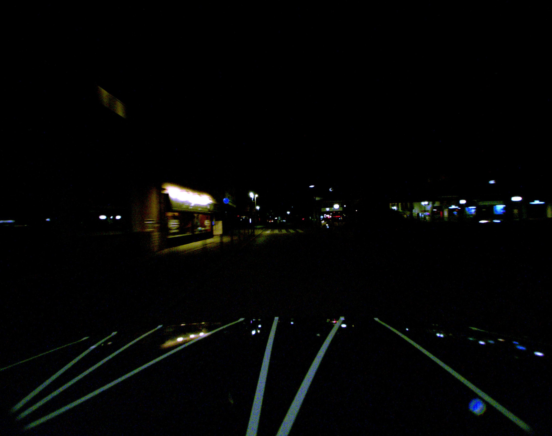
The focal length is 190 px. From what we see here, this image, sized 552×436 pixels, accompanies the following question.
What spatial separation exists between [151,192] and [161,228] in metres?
1.84

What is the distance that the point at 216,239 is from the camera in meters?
16.4

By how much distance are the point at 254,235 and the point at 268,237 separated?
2.38m

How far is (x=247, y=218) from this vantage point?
58967 millimetres

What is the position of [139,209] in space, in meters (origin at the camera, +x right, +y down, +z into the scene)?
(-6.17, -0.48, 8.70)

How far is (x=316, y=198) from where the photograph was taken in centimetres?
2300

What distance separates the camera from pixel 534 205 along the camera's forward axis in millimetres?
33982

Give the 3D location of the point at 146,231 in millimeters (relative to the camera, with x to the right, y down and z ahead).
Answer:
(-6112, 507, 9073)

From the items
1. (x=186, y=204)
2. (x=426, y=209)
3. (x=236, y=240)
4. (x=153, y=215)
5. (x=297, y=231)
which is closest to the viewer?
(x=153, y=215)

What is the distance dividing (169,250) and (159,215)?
80.2 inches

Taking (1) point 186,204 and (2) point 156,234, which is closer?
(2) point 156,234

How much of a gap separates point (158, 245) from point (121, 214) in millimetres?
2187

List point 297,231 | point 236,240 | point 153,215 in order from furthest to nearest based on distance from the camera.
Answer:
point 297,231
point 236,240
point 153,215

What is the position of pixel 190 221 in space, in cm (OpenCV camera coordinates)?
(-589, 9, 1325)

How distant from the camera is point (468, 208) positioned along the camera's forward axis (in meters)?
38.4

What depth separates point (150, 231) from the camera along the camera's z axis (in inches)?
367

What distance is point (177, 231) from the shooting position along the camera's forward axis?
13464 mm

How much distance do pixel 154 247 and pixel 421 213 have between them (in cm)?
6135

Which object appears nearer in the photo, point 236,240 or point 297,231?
point 236,240

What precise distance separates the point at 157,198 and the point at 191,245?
13.1 ft

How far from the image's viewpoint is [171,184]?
11.0m

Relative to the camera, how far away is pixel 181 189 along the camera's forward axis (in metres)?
12.1

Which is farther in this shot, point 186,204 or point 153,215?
point 186,204
